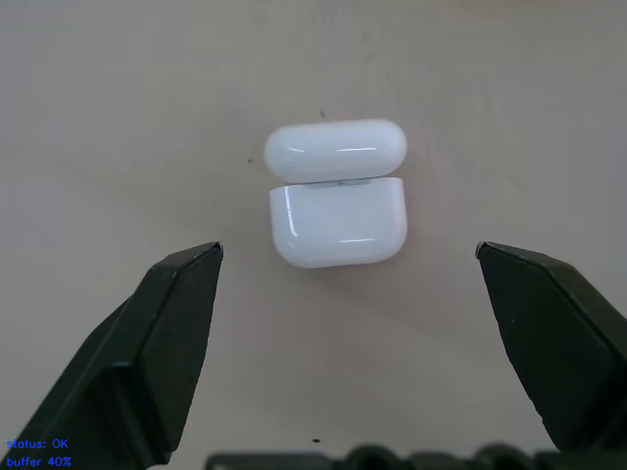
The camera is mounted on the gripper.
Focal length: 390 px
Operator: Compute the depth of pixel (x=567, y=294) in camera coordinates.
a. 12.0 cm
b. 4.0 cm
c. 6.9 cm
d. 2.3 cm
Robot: c.
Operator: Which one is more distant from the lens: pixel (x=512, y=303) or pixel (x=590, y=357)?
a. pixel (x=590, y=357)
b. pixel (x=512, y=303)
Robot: b.
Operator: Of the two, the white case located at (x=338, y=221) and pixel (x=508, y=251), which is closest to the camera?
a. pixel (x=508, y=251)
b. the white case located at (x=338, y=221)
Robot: a.
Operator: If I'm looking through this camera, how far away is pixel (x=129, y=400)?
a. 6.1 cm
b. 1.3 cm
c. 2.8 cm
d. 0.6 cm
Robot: a.
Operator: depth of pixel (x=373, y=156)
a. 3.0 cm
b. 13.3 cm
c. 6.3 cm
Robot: b.
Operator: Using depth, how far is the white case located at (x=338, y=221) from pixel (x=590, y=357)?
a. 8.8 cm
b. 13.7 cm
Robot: a.
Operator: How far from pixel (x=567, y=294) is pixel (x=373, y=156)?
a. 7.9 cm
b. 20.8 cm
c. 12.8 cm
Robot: a.
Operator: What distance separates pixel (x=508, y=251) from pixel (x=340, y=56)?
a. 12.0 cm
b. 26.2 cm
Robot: a.
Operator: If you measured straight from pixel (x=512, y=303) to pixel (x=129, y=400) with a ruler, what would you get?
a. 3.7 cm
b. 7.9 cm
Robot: b.
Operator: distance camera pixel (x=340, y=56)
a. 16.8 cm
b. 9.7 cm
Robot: a.
